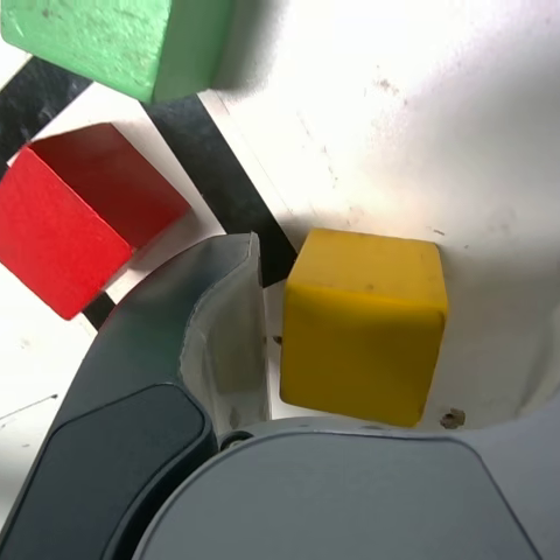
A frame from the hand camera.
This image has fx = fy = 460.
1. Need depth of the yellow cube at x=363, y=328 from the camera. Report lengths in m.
About 0.113 meters.
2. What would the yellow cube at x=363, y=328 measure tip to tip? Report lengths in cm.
close to 5.5 centimeters
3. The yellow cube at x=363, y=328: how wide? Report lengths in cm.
3.9 centimeters or so.
